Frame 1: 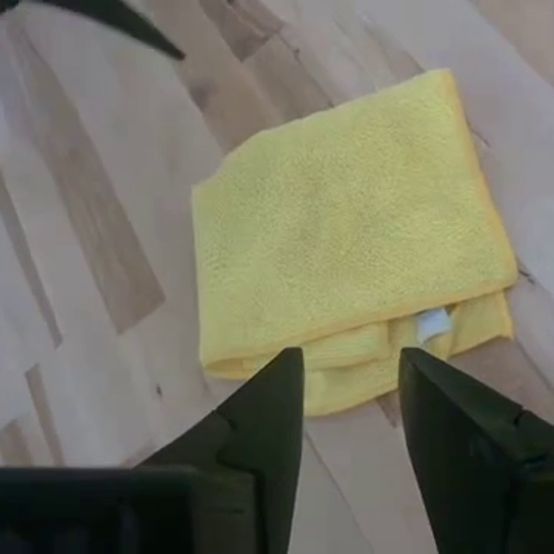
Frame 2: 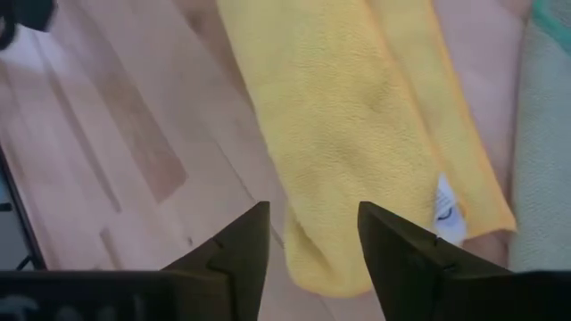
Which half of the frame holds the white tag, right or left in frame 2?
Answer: right
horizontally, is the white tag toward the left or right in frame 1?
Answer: right
